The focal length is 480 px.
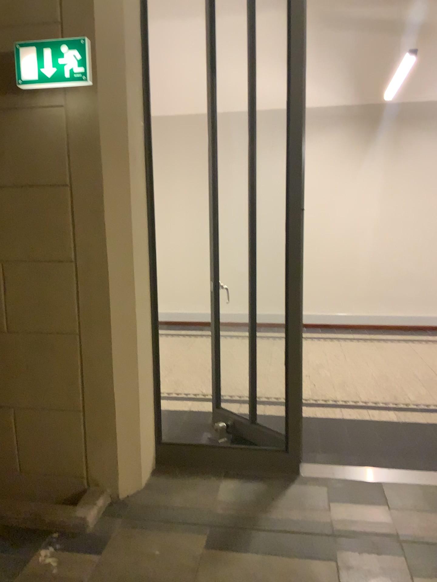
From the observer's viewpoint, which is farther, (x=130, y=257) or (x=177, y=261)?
(x=177, y=261)

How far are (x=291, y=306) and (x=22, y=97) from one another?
180 centimetres

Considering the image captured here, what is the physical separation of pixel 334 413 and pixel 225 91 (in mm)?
2646

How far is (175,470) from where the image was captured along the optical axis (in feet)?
9.48

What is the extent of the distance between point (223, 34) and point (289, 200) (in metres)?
1.87

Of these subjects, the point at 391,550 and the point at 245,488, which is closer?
the point at 391,550

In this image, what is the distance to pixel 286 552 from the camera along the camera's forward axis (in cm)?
219

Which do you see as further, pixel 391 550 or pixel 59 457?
pixel 59 457

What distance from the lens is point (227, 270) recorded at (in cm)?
349

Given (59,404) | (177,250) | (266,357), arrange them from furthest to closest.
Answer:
(266,357) > (177,250) > (59,404)

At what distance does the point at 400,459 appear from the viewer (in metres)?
3.01

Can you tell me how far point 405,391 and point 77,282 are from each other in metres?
3.01

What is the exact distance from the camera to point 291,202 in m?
2.63

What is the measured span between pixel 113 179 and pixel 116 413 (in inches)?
49.2

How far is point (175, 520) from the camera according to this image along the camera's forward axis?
2.43 m

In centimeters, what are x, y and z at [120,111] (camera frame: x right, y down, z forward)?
(-50, -89, 249)

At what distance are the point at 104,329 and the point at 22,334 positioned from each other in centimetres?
47

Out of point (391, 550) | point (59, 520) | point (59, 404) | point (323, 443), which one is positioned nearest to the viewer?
point (391, 550)

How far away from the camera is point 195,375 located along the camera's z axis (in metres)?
4.26

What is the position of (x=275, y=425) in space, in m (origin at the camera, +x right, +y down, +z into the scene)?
(0.41, 0.99, 3.40)

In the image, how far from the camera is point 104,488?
8.69ft

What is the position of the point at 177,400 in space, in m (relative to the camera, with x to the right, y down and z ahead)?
(-0.33, 0.96, 4.03)

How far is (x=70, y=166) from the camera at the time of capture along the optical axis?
97.0 inches
